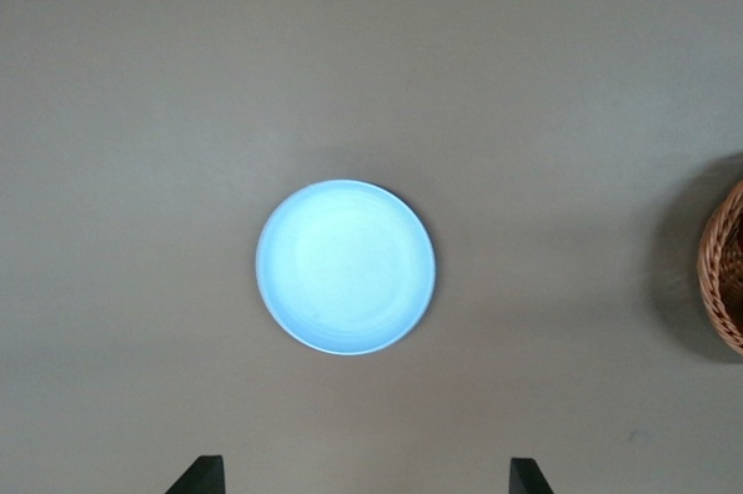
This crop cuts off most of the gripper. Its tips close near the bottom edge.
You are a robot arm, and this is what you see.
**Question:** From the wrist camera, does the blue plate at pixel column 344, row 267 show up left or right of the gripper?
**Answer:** The answer is left.

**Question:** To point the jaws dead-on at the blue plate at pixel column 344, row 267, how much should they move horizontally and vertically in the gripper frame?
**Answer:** Shift 5.2 cm left and 6.9 cm up.

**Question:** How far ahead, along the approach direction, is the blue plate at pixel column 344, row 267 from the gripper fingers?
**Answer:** About 40.6 cm.

